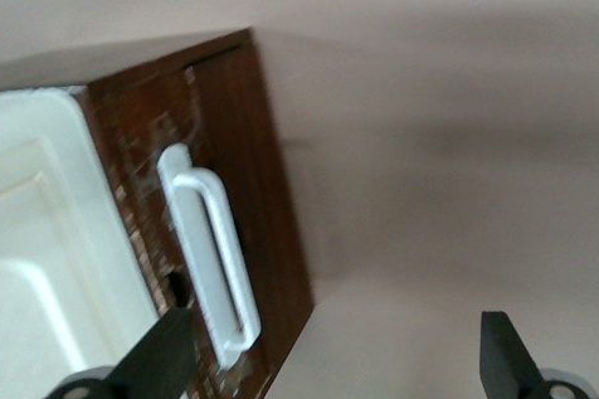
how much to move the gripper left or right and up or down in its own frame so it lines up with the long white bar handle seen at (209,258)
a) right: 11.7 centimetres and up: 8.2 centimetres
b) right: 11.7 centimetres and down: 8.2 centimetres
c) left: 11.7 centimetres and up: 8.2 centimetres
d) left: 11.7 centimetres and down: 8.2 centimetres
d

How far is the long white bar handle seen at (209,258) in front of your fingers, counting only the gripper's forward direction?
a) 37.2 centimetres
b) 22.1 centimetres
b

